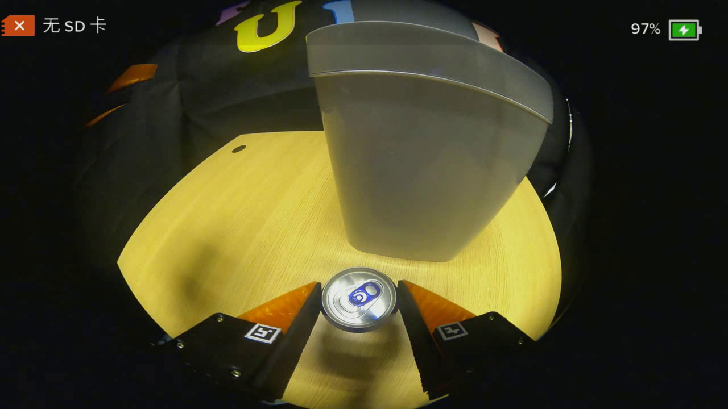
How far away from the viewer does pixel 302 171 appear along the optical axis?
377mm

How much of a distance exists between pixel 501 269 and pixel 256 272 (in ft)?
1.225

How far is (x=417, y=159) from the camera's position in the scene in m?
0.116

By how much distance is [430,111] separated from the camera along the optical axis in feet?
0.285

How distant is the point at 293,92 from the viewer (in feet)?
1.486

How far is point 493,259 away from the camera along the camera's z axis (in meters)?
0.221

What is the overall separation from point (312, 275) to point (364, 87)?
0.235 meters

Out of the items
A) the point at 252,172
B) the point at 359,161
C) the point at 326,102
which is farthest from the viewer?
the point at 252,172

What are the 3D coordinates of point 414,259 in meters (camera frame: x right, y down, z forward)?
(0.073, 0.077, 0.230)

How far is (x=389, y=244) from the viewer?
0.213 m

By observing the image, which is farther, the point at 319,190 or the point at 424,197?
the point at 319,190

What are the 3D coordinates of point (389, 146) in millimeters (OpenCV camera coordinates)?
(19, -47, 114)

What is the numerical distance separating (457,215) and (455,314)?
3.94 inches

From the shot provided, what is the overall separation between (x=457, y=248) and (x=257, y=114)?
29.41 inches

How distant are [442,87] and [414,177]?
3.02 inches

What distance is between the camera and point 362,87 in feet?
0.274

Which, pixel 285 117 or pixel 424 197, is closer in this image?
pixel 424 197

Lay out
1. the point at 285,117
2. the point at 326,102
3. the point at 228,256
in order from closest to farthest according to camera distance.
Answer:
the point at 326,102 → the point at 228,256 → the point at 285,117

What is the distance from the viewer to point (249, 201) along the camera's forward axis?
317 mm

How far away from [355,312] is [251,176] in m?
0.406

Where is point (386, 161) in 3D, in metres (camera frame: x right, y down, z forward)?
(0.018, -0.038, 0.124)

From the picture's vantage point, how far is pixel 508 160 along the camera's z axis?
95mm
